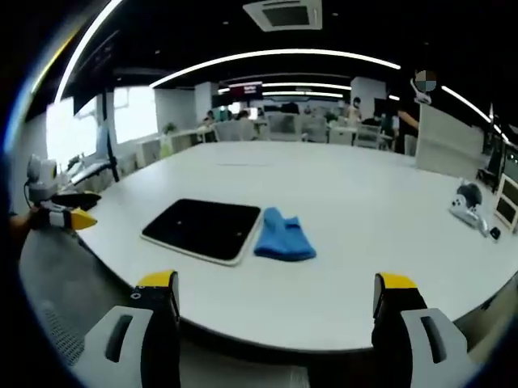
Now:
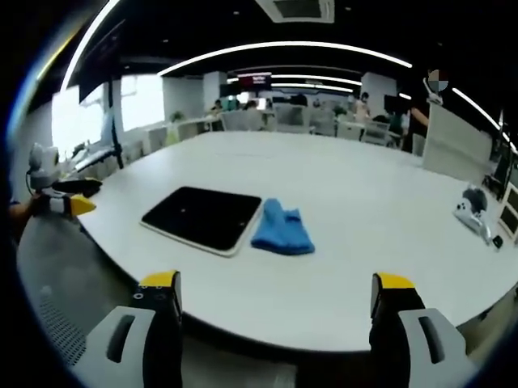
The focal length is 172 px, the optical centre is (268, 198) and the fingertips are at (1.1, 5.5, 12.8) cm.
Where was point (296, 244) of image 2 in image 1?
[298, 250]
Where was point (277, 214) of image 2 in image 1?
[277, 223]
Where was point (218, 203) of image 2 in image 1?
[217, 214]
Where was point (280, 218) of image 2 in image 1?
[280, 226]
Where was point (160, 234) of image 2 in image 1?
[162, 246]
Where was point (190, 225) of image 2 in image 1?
[192, 236]
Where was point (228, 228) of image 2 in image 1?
[230, 238]
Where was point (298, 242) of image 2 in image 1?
[299, 248]
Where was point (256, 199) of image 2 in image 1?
[255, 209]
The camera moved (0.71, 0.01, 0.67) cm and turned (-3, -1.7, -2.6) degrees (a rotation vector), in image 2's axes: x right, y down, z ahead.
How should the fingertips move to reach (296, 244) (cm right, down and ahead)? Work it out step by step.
Same point in image 1: (298, 250)
Lens distortion: small
Without the rotation = (298, 250) rotated by (3, 1.7, 2.6) degrees = (301, 242)
Disparity in x = 301 - 296 = 5 px, too small to triangulate
Depth ≈ 23.2 cm
Right of the camera ≈ 3.9 cm
Down from the camera ≈ 6.5 cm
From the fingertips = (right, down, depth) - fingertips = (3.9, 6.5, 23.2) - (1.1, 5.5, 12.8) = (2.8, 1.0, 10.4) cm
Between the fingers? no
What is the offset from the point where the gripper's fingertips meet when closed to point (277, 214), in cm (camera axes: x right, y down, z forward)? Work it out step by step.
Same point in image 1: (277, 223)
Lens distortion: small
Without the rotation = (277, 223) rotated by (3, 1.7, 2.6) degrees = (281, 214)
Disparity in x = 281 - 277 = 4 px, too small to triangulate
Depth ≈ 27.5 cm
Right of the camera ≈ 1.3 cm
Down from the camera ≈ 2.7 cm
From the fingertips = (right, down, depth) - fingertips = (1.3, 2.7, 27.5) - (1.1, 5.5, 12.8) = (0.2, -2.8, 14.7) cm
Between the fingers? no
